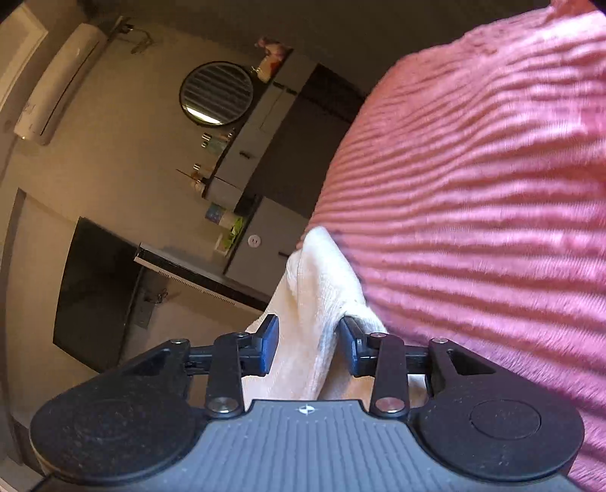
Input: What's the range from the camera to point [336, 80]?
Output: 127 cm
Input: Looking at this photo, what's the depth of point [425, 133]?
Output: 19 cm
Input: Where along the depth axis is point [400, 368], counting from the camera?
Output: 7 cm
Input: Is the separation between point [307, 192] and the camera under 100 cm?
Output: No
